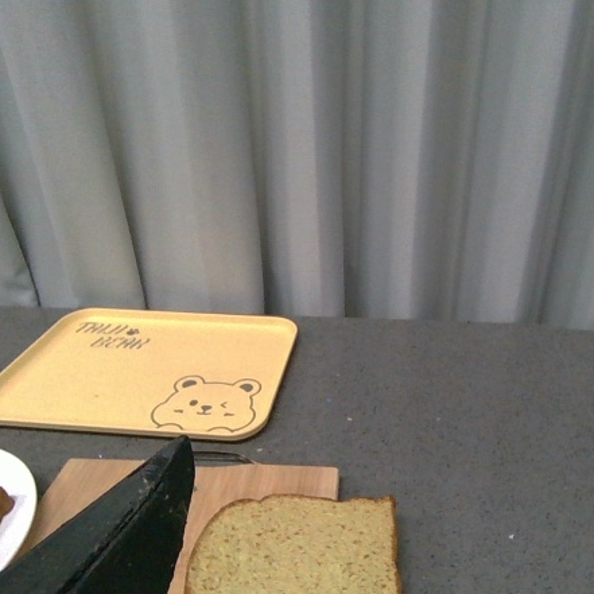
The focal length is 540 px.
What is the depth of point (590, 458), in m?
0.500
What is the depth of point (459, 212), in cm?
69.6
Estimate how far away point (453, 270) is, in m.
0.734
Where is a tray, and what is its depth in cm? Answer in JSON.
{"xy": [108, 371], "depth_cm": 61.8}
